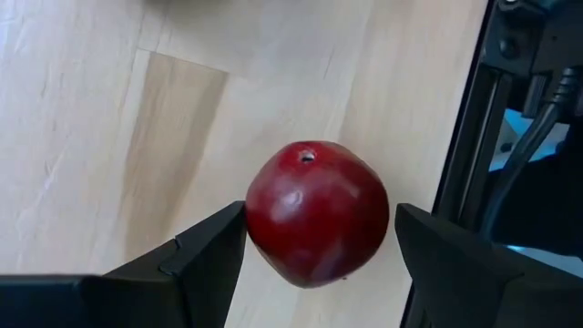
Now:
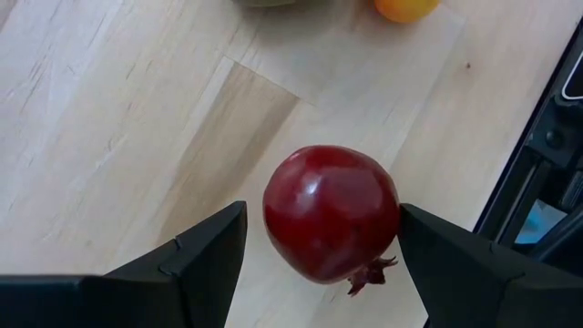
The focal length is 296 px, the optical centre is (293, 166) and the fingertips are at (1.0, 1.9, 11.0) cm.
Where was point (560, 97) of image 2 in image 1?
[503, 1]
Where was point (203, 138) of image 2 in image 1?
[141, 140]
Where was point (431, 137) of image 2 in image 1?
[378, 80]
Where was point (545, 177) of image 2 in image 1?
[508, 89]
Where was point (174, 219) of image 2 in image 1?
[135, 228]
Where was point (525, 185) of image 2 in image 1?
[490, 105]
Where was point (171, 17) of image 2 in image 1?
[69, 23]
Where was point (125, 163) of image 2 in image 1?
[68, 185]
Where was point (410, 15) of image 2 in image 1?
out of view
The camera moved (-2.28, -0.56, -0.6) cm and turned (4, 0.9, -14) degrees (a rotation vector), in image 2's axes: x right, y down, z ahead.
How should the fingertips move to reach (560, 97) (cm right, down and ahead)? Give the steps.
Match in image 1: (503, 1)
Lens distortion: small
Without the rotation = (503, 1) rotated by (-4, -0.9, 14) degrees = (520, 81)
Shift in x = 520 - 560 = -40 px
Pixels from centre = 520 - 293 = 227 px
Depth = (focal length * move right - pixels from centre * move ahead) / shift = (296 * (-2.28) - 227 * (-0.6)) / (-40) = (-674.88 - (-136.2)) / (-40) = -538.68 / (-40) = 13.5 cm
Right of the camera ≈ 12.4 cm
Down from the camera ≈ -3.2 cm
Offset = (right, down, depth) - fingertips = (12.4, -3.2, 13.5) - (1.0, 1.9, 11.0) = (11.4, -5.1, 2.5) cm
Is that point where the fingertips would close? no
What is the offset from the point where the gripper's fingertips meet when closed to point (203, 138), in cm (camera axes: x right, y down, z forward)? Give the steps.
Match in image 1: (141, 140)
Lens distortion: small
Without the rotation = (141, 140) rotated by (-4, -0.9, 14) degrees = (145, 124)
Shift in x = 145 - 203 = -58 px
Pixels from centre = 145 - 293 = -148 px
Depth = (focal length * move right - pixels from centre * move ahead) / shift = (296 * (-2.28) - (-148) * (-0.6)) / (-58) = (-674.88 - 88.8) / (-58) = -763.68 / (-58) = 13.2 cm
Right of the camera = (x - centre x) * depth / focal length = (203 - 293) * 13.2 / 296 = -4.0 cm
Down from the camera = (y - centre y) * depth / focal length = (138 - 166) * 13.2 / 296 = -1.2 cm
Offset = (right, down, depth) - fingertips = (-4.0, -1.2, 13.2) - (1.0, 1.9, 11.0) = (-5.0, -3.1, 2.2) cm
Is that point where the fingertips would close? no
